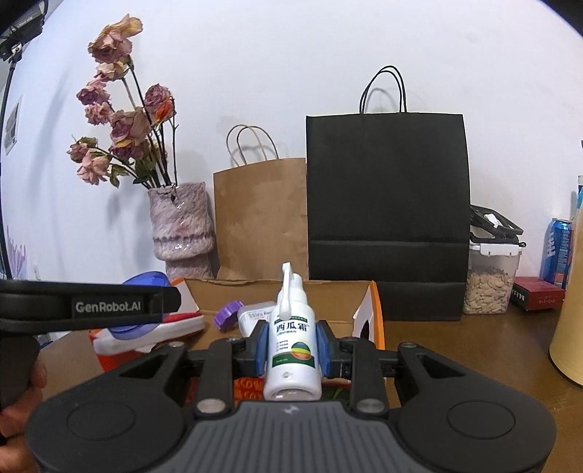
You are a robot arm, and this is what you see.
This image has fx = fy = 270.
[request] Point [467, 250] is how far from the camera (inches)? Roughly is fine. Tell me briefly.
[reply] The photo places point [467, 250] at a depth of 13 inches.
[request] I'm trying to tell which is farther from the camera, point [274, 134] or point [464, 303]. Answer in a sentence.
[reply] Of point [274, 134] and point [464, 303], the one sitting further away is point [274, 134].
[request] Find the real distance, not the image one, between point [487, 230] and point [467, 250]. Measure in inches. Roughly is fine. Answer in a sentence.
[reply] A string stretched from point [487, 230] to point [467, 250] would measure 2 inches.
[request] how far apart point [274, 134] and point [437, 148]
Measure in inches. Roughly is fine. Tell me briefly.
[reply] The distance from point [274, 134] to point [437, 148] is 12 inches.
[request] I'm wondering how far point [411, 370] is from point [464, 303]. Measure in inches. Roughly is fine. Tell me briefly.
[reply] As the crow flies, point [464, 303] to point [411, 370] is 16 inches.
